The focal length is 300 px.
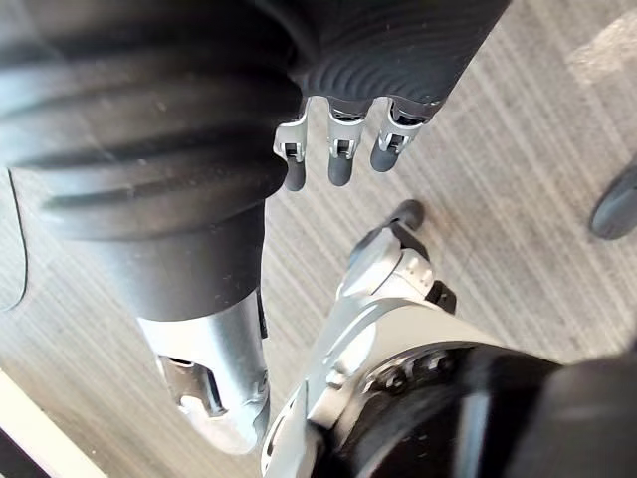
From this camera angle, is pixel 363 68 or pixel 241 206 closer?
pixel 241 206

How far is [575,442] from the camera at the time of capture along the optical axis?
0.072 m

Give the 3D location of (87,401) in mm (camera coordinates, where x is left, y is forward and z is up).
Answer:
(831, 1119, -568)

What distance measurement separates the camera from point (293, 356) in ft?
2.544

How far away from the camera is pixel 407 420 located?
0.323ft

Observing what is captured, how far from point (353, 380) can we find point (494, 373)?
0.176 ft

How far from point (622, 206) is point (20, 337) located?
174.2 centimetres

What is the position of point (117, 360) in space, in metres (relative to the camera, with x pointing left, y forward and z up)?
(0.621, 0.976, -0.361)

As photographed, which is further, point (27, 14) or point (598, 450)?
point (598, 450)

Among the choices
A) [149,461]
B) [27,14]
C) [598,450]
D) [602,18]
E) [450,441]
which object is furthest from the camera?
[149,461]

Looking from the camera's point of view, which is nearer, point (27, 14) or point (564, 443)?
point (27, 14)

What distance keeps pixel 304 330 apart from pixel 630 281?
631mm

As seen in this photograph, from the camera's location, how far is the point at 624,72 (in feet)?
1.394

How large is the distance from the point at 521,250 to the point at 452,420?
1.845 ft

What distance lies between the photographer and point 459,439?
91 millimetres

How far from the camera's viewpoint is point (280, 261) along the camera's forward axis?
692 mm

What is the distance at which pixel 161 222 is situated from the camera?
4.3 cm

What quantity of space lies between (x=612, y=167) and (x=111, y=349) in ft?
4.241

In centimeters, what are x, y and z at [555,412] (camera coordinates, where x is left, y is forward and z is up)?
(-6.6, 8.0, -4.4)

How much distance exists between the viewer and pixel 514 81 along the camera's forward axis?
46.7 centimetres

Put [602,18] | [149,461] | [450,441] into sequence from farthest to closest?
1. [149,461]
2. [602,18]
3. [450,441]

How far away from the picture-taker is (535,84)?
0.461 m

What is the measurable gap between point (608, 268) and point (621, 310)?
0.297ft
